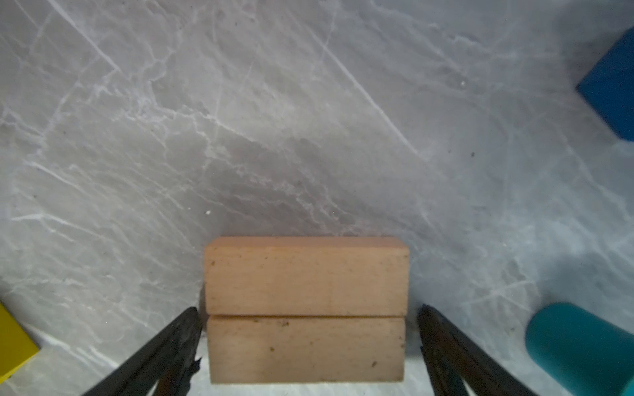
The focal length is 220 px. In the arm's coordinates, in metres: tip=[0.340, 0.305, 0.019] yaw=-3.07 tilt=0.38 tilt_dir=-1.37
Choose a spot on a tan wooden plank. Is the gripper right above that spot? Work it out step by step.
Tan wooden plank: pixel (261, 349)
Where the gripper would land: (307, 319)
Error right in the picture ≈ -0.016 m
Error up in the picture ≈ -0.005 m
Picture right, in the arm's axes = (cos(yaw), sin(yaw)) = (cos(-3.07), sin(-3.07)) = (-0.997, -0.072)
Picture up, in the arm's axes = (-sin(yaw), cos(yaw)) = (0.072, -0.997)
Move = error right * picture right + error up * picture up = -0.016 * (-0.997, -0.072) + (-0.005) * (0.072, -0.997) = (0.016, 0.006) m
New position = tip + move = (0.340, 0.305) + (0.016, 0.006) = (0.356, 0.311) m
Length of the move = sqrt(0.016^2 + 0.006^2) = 0.017 m
Lined up (within 0.02 m)? 0.017 < 0.02, so yes
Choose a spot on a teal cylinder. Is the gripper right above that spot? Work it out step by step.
Teal cylinder: pixel (560, 341)
Where the gripper would land: (307, 319)
Error right in the picture ≈ 0.099 m
Error up in the picture ≈ -0.004 m
Picture right, in the arm's axes = (cos(yaw), sin(yaw)) = (cos(-3.07), sin(-3.07)) = (-0.997, -0.072)
Picture up, in the arm's axes = (-sin(yaw), cos(yaw)) = (0.072, -0.997)
Move = error right * picture right + error up * picture up = 0.099 * (-0.997, -0.072) + (-0.004) * (0.072, -0.997) = (-0.099, -0.003) m
New position = tip + move = (0.340, 0.305) + (-0.099, -0.003) = (0.241, 0.302) m
Length of the move = sqrt((-0.099)^2 + (-0.003)^2) = 0.099 m
Lined up (within 0.02 m)? 0.099 >= 0.02, so no
